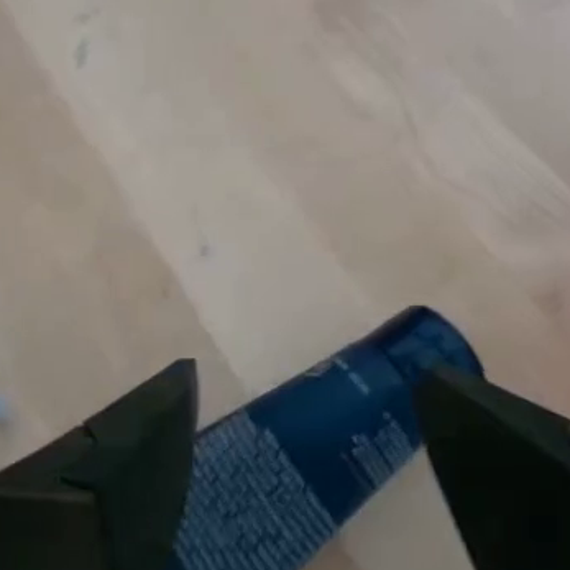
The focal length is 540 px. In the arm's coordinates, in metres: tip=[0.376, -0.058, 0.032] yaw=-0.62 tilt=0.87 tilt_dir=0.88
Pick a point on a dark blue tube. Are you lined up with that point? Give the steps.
Dark blue tube: pixel (326, 442)
Where the gripper would land if lowered vertically: (298, 402)
Error right in the image ≈ 0.006 m
Error up in the image ≈ -0.009 m
Image right, in the arm's axes = (cos(yaw), sin(yaw)) = (cos(-0.62), sin(-0.62)) = (0.814, -0.581)
Image up, in the arm's axes = (-sin(yaw), cos(yaw)) = (0.581, 0.814)
Move = error right × image right + error up × image up = 0.006 × (0.814, -0.581) + (-0.009) × (0.581, 0.814) = (0.000, -0.011) m
Goal = tip + move = (0.376, -0.058) + (0.000, -0.011) = (0.376, -0.069) m
Length of the move = √(0.000² + (-0.011)²) = 0.011 m
Lined up (within 0.02 m)? 0.011 < 0.02, so yes
